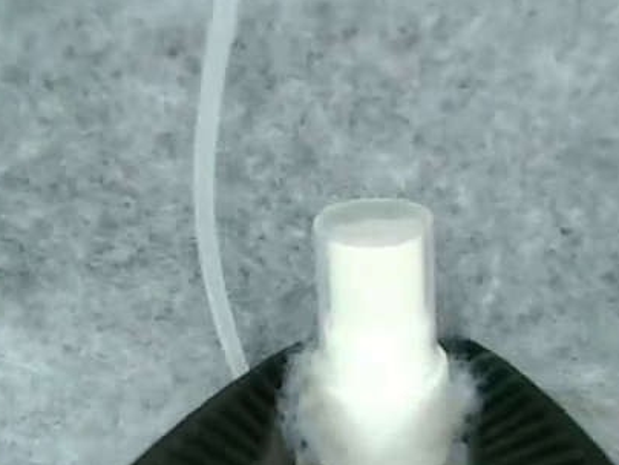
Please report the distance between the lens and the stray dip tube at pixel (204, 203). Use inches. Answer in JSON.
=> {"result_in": 4.6}
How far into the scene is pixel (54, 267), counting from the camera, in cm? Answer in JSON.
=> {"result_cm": 12.6}
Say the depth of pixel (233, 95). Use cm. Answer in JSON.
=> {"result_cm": 10.9}
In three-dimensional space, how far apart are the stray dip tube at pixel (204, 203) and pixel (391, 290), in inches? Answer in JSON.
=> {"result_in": 1.4}
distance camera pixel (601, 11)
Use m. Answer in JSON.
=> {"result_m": 0.097}
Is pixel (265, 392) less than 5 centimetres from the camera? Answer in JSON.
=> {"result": false}
